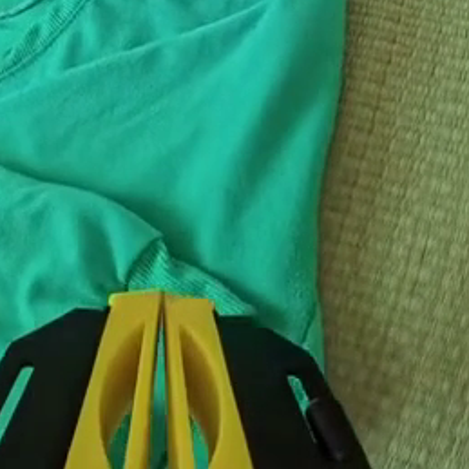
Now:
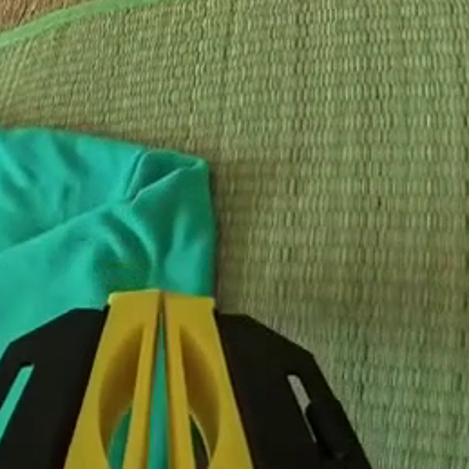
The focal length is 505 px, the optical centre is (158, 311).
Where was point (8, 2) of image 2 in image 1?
out of view
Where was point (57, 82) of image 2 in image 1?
out of view
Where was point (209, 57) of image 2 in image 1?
out of view
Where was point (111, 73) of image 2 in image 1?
out of view
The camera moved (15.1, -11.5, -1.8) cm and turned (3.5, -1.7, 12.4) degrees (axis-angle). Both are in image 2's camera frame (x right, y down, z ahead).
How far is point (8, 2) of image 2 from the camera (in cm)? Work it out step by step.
Match in image 1: out of view, so can't triangulate
Depth by eye ≈ 30.4 cm
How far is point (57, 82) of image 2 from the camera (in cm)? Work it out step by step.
Match in image 1: out of view, so can't triangulate
Depth by eye ≈ 25.7 cm
